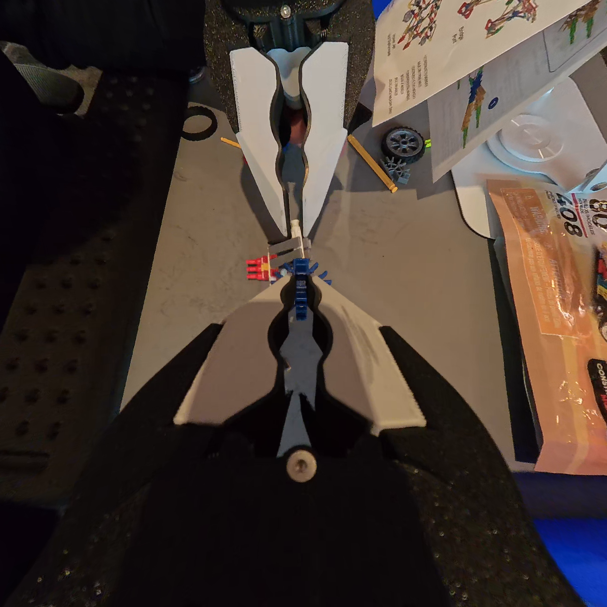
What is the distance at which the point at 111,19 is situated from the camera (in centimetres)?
24.7

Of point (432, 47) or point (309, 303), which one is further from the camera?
point (432, 47)

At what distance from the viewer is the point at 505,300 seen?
0.224m

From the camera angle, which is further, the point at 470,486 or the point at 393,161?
the point at 393,161

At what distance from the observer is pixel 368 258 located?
0.779ft

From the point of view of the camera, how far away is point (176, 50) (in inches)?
10.59

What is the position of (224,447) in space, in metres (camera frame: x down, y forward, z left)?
(0.033, 0.058, 0.018)

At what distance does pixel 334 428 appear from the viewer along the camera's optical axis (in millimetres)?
76

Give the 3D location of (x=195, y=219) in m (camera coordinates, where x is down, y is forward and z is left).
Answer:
(-0.083, 0.251, 0.106)

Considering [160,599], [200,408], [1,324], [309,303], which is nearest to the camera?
[160,599]

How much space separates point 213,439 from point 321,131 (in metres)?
0.158

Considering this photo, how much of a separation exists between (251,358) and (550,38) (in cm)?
24.6

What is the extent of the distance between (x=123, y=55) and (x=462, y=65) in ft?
1.118

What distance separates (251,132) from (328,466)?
167mm

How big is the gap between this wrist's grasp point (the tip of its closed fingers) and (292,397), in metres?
0.102

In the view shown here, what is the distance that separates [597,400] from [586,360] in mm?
27

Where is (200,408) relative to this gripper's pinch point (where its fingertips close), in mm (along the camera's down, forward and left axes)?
(42, -86, 27)

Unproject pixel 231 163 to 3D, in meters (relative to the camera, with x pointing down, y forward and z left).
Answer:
(-0.150, 0.272, 0.077)

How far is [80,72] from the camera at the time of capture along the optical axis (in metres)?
0.496

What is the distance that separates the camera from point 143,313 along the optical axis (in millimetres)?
223

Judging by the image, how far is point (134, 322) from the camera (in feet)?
0.708

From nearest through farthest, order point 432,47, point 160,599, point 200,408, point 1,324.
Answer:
point 160,599
point 200,408
point 432,47
point 1,324

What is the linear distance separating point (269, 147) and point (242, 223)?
110mm

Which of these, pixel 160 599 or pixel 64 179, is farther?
pixel 64 179

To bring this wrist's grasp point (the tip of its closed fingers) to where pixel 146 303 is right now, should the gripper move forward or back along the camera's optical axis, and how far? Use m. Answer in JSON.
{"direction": "forward", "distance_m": 0.073}

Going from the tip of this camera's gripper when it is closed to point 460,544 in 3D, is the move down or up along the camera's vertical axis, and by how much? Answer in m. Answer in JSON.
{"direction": "down", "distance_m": 0.054}

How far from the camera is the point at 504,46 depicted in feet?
0.423
